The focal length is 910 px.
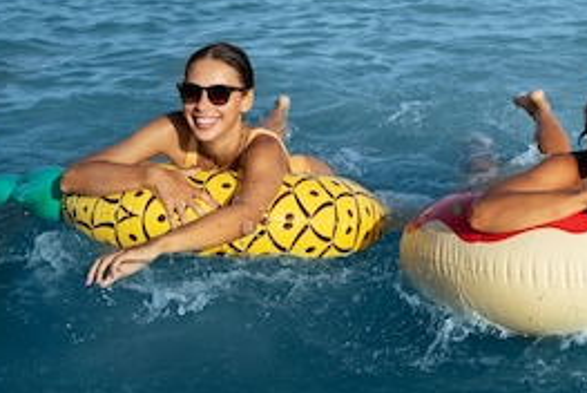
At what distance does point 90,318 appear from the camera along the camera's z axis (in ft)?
16.3

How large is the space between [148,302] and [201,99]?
43.6 inches

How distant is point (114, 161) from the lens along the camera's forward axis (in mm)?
5242

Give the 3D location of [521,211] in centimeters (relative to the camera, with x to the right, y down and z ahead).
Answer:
(103, 7, 405)

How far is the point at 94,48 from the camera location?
40.3 ft

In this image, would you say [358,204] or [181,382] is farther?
[358,204]

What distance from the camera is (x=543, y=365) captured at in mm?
4141

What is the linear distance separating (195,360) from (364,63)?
274 inches

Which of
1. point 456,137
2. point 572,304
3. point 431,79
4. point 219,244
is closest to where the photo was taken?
point 572,304

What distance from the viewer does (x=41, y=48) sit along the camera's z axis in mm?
12239

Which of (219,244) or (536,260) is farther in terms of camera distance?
(219,244)

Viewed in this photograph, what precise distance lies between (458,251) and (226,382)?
1.20m

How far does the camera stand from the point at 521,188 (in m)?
4.19

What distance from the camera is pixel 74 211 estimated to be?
5381 millimetres

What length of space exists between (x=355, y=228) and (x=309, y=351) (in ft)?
3.18

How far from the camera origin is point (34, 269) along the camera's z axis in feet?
18.2

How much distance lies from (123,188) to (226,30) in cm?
884

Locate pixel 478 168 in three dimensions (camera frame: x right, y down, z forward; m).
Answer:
(1.34, -0.20, 6.53)

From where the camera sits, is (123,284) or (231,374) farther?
(123,284)

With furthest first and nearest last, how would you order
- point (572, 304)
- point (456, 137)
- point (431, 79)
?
point (431, 79) → point (456, 137) → point (572, 304)

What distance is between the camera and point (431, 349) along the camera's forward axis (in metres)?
4.36

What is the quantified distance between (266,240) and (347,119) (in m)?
3.80

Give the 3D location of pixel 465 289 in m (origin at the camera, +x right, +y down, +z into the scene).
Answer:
(0.81, 0.44, 4.27)
